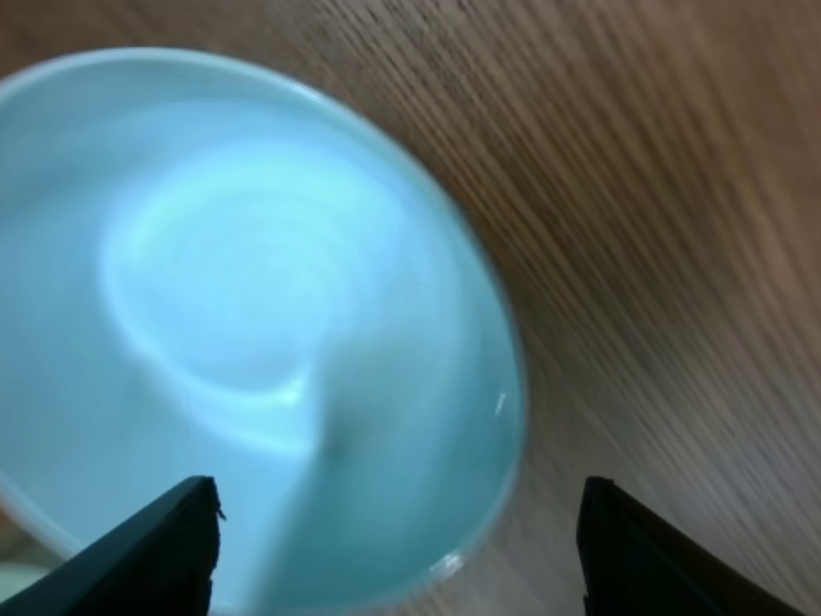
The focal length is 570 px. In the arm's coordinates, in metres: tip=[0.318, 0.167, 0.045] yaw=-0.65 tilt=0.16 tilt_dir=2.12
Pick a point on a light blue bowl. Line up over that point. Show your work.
Light blue bowl: at (202, 302)
Going straight down, the gripper lands at: (433, 351)
Gap right in the image ≈ -0.063 m
Gap up in the image ≈ 0.009 m
Image right, in the arm's axes = (cos(yaw), sin(yaw)) = (cos(-0.65), sin(-0.65)) = (0.796, -0.605)
Image up, in the arm's axes = (-sin(yaw), cos(yaw)) = (0.605, 0.796)
Move = gap right · image right + gap up · image up = -0.063 · (0.796, -0.605) + 0.009 · (0.605, 0.796) = (-0.045, 0.045) m
Target = tip + move = (0.318, 0.167) + (-0.045, 0.045) = (0.273, 0.212) m
Length of the move = √((-0.045)² + 0.045²) = 0.064 m
Lined up already (within 0.02 m)? 0.064 ≥ 0.02, so no
